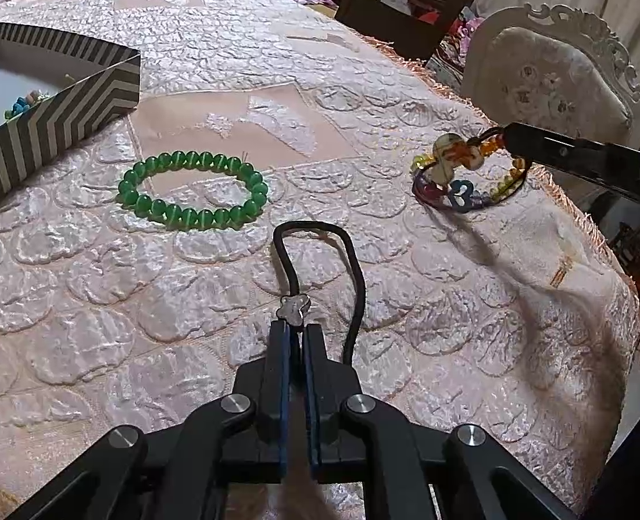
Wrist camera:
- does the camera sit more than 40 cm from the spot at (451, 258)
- no
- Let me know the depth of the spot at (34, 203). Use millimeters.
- about 126 mm
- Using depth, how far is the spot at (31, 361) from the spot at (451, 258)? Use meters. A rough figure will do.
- about 0.20 m
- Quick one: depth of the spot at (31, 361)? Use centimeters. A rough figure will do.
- about 9 cm
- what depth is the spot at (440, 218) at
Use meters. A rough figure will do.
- about 0.21 m
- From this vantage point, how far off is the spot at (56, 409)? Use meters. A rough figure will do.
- about 0.08 m
